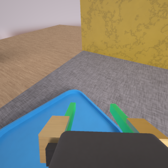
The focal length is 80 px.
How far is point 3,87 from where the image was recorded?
4.174ft

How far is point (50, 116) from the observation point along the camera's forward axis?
0.813ft

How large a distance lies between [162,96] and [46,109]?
0.41 metres

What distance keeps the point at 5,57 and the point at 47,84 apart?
8.335 feet

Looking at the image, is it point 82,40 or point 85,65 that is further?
point 82,40

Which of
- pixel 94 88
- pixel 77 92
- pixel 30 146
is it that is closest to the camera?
pixel 30 146

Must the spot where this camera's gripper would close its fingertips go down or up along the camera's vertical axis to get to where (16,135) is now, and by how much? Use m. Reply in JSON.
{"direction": "down", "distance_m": 0.093}

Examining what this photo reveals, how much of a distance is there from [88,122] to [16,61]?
7.675 ft

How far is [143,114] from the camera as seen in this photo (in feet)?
0.81

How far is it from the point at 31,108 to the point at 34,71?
1544 mm

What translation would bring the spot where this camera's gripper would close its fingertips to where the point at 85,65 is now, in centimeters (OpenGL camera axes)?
(-0.6, 14.7, -29.9)

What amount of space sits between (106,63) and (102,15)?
0.24 metres

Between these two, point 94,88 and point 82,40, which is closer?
point 94,88

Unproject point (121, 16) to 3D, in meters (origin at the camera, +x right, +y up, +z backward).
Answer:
(0.174, 0.313, -0.377)

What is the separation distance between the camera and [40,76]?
144.9 cm

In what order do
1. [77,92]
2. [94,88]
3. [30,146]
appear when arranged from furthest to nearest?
[94,88] → [77,92] → [30,146]

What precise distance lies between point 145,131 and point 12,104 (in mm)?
373

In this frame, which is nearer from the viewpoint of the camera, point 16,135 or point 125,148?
point 125,148

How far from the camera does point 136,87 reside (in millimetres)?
325

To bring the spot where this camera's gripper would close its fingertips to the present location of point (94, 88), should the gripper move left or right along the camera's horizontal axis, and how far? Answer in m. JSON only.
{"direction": "right", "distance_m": 0.025}

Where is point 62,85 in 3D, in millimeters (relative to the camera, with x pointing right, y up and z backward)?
(-89, -8, -342)

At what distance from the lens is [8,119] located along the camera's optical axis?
0.25m

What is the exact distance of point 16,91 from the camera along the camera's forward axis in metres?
1.21

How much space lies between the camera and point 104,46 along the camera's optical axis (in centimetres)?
50.1

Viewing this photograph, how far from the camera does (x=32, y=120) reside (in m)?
0.24

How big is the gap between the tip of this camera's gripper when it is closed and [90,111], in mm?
112

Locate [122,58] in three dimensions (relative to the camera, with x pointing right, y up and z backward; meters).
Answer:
(0.233, 0.153, -0.489)
